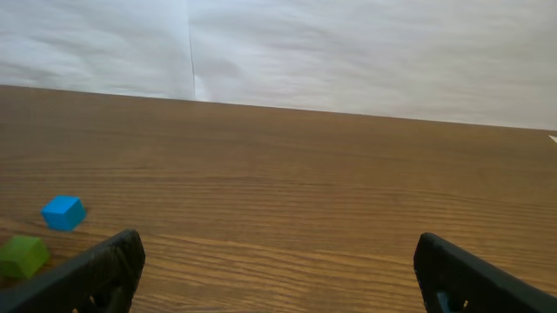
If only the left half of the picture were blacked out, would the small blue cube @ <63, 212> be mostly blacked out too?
yes
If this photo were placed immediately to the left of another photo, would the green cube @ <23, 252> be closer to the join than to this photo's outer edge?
no
